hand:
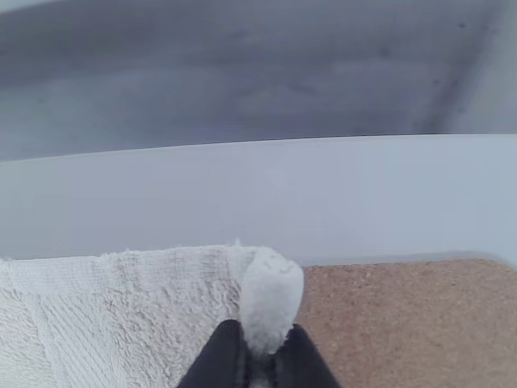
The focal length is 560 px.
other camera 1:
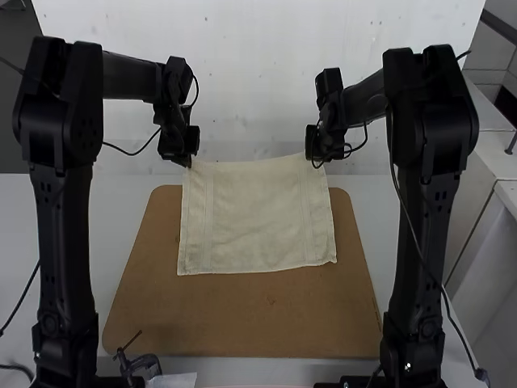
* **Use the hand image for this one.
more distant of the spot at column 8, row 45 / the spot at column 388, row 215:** The spot at column 8, row 45.
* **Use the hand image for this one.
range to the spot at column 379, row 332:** 8.6 inches.
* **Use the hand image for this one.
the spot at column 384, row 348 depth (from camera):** 8.5 inches.
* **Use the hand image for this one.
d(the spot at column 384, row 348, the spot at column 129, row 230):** 4.8 inches.
